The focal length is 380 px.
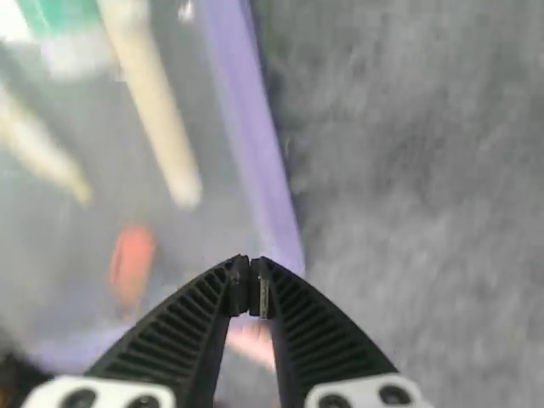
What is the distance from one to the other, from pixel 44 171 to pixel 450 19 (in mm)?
161

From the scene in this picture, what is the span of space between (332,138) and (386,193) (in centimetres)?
3.4

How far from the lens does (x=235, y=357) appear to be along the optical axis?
0.22 meters

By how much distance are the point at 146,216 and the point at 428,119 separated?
122 millimetres

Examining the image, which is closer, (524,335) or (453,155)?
(453,155)

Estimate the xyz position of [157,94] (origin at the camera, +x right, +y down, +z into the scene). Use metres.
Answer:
(-0.040, -0.038, 0.139)

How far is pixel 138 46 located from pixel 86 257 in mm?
108

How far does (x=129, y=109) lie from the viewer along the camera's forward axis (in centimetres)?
14.3

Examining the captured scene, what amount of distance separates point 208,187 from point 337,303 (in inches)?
3.61

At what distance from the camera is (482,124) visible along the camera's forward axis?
0.14m

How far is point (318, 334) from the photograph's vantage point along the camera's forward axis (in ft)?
0.31

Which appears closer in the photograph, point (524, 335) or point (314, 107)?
point (314, 107)

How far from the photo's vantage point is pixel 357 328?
9.6 centimetres

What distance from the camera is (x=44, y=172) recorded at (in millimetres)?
161

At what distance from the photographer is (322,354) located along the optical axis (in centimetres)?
8.8

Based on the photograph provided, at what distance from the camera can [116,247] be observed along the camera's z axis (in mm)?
183

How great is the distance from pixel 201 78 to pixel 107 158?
0.174ft

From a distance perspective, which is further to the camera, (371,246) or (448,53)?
(371,246)

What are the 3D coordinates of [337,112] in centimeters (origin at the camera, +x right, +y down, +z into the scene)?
(2.6, -3.2, 14.1)

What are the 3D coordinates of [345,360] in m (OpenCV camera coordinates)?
(0.017, 0.035, 0.086)

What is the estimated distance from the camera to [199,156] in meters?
0.15
